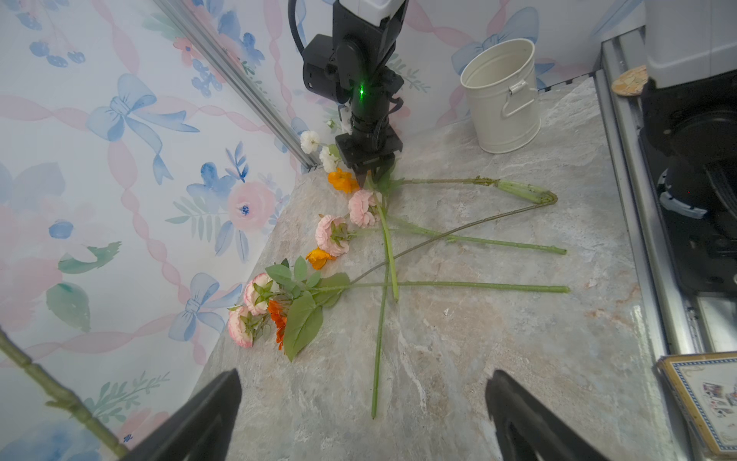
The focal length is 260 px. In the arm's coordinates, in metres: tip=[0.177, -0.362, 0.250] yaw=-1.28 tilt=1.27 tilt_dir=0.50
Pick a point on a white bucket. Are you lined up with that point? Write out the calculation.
White bucket: at (502, 95)
Spot straight below the gripper: (502, 447)
Error right in the image ≈ 0.143 m
Error up in the image ≈ 0.340 m
Image right, in the arm's axes = (cos(yaw), sin(yaw)) = (cos(-1.28), sin(-1.28)) = (0.287, -0.958)
Image up, in the arm's axes = (-sin(yaw), cos(yaw)) = (0.958, 0.287)
Move = error right × image right + error up × image up = 0.143 × (0.287, -0.958) + 0.340 × (0.958, 0.287) = (0.367, -0.039) m
Target = tip + move = (0.177, -0.362) + (0.367, -0.039) = (0.544, -0.401) m
Distance to move = √(0.367² + (-0.039)²) = 0.369 m
Lined up (within 0.02 m)? 0.369 ≥ 0.02, so no
